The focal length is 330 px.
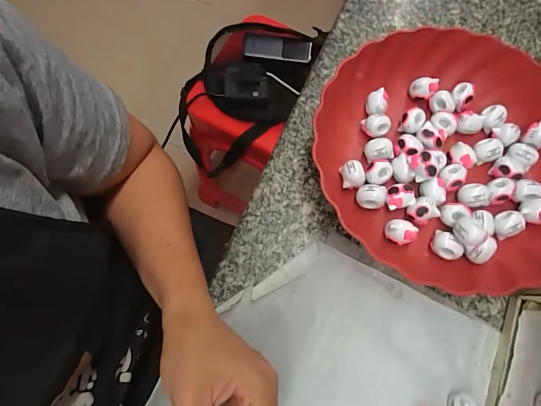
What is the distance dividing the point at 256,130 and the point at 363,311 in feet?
1.390

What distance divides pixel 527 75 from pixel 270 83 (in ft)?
1.611

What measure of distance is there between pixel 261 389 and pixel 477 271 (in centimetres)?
20.6

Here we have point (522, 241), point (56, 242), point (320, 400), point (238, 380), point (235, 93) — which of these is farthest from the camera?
point (235, 93)

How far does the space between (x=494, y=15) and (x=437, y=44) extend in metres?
0.135

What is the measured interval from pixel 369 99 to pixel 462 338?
0.229 metres

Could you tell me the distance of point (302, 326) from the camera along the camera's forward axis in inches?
10.60

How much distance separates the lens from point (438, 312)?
0.859 feet

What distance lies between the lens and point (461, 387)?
250 mm

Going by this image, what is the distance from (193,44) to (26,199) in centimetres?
182.7

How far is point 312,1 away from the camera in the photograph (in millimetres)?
1940

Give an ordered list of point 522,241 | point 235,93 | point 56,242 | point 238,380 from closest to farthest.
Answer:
point 238,380
point 56,242
point 522,241
point 235,93

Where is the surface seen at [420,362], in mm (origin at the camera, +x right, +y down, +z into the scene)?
(121, 128, 253)

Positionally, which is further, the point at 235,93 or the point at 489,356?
the point at 235,93

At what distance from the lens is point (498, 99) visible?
0.315 meters

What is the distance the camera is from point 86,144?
229mm

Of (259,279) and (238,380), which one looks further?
(259,279)

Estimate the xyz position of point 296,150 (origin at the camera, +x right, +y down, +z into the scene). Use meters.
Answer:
(0.027, -0.052, 0.321)

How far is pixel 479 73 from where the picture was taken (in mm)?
315

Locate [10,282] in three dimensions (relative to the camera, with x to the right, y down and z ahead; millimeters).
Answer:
(-139, 43, 184)

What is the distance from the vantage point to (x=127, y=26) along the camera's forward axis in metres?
1.749

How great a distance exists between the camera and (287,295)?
277mm
